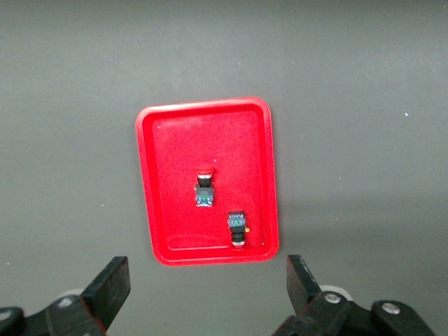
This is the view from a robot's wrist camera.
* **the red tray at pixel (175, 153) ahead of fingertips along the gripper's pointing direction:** 407 millimeters.
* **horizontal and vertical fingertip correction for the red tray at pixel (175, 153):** 96 millimeters to the left; 63 millimeters up.
